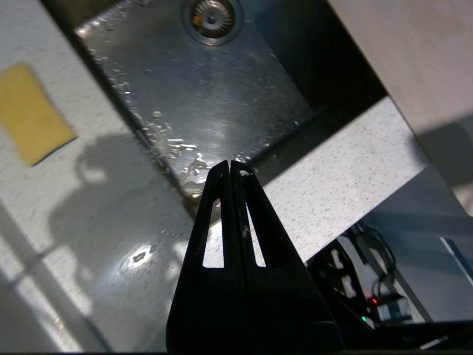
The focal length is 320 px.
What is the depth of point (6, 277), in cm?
29.5
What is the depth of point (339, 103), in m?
0.62
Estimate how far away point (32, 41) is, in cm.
34.9
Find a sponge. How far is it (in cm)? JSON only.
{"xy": [24, 114], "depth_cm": 34.0}
